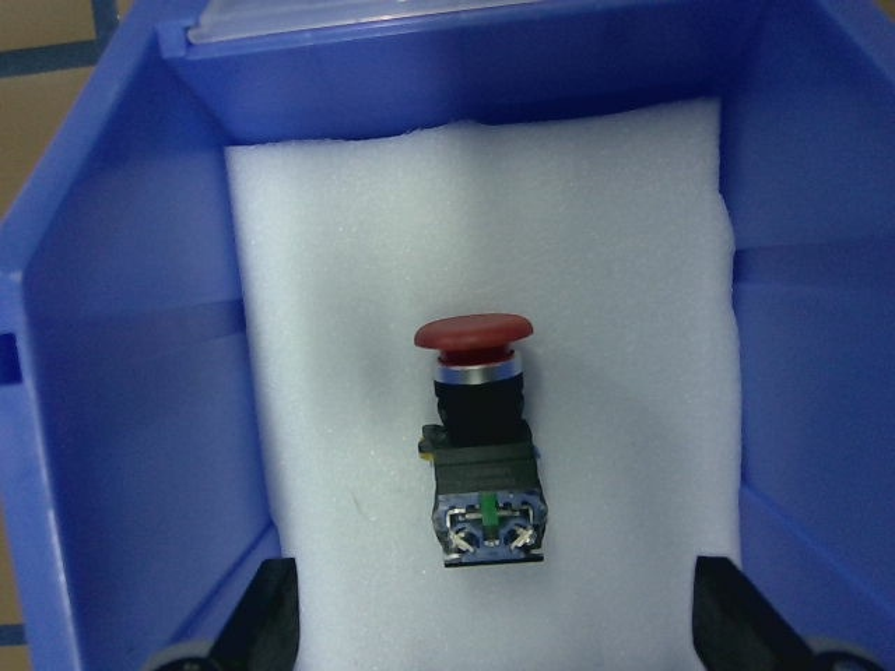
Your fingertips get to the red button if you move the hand 0.6 centimeters to the left, 5.3 centimeters up and 4.4 centimeters forward.
